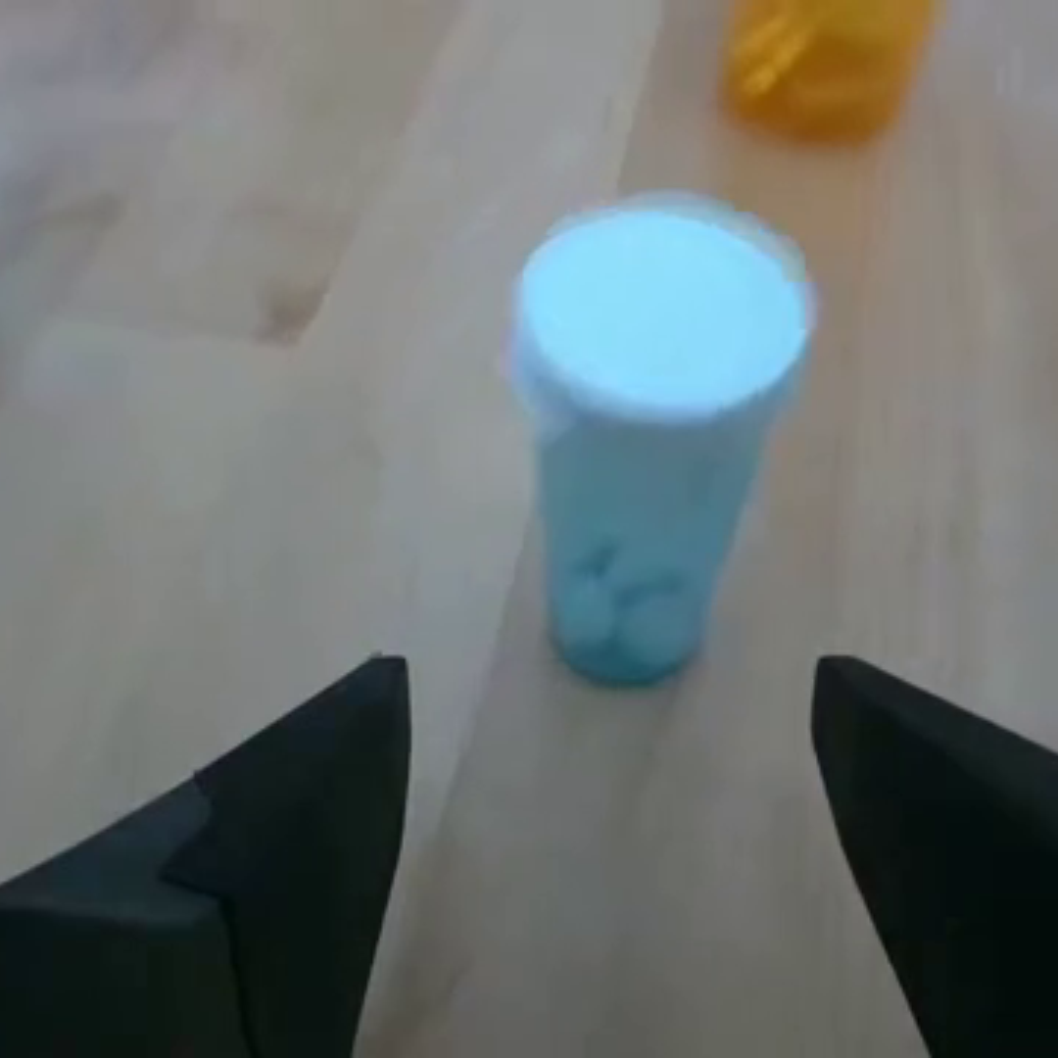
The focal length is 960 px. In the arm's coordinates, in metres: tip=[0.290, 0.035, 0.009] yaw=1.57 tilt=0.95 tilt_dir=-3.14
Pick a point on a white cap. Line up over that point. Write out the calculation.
White cap: pixel (662, 289)
Going straight down, the gripper lands at: (611, 764)
Error right in the picture ≈ 0.002 m
Error up in the picture ≈ 0.021 m
Picture right, in the arm's axes = (cos(yaw), sin(yaw)) = (cos(1.57), sin(1.57)) = (0.001, 1.000)
Picture up, in the arm's axes = (-sin(yaw), cos(yaw)) = (-1.000, 0.001)
Move = error right · picture right + error up · picture up = 0.002 · (0.001, 1.000) + 0.021 · (-1.000, 0.001) = (-0.021, 0.002) m
Goal = tip + move = (0.290, 0.035) + (-0.021, 0.002) = (0.269, 0.037) m
Distance to move = √((-0.021)² + 0.002²) = 0.021 m
Lined up before the move (within 0.02 m)? 0.021 ≥ 0.02, so no
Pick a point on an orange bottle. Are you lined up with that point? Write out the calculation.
Orange bottle: pixel (821, 54)
Going straight down, the gripper lands at: (611, 764)
Error right in the picture ≈ 0.044 m
Error up in the picture ≈ 0.127 m
Picture right, in the arm's axes = (cos(yaw), sin(yaw)) = (cos(1.57), sin(1.57)) = (0.001, 1.000)
Picture up, in the arm's axes = (-sin(yaw), cos(yaw)) = (-1.000, 0.001)
Move = error right · picture right + error up · picture up = 0.044 · (0.001, 1.000) + 0.127 · (-1.000, 0.001) = (-0.127, 0.044) m
Goal = tip + move = (0.290, 0.035) + (-0.127, 0.044) = (0.163, 0.079) m
Distance to move = √((-0.127)² + 0.044²) = 0.134 m
Lined up (within 0.02 m)? 0.134 ≥ 0.02, so no
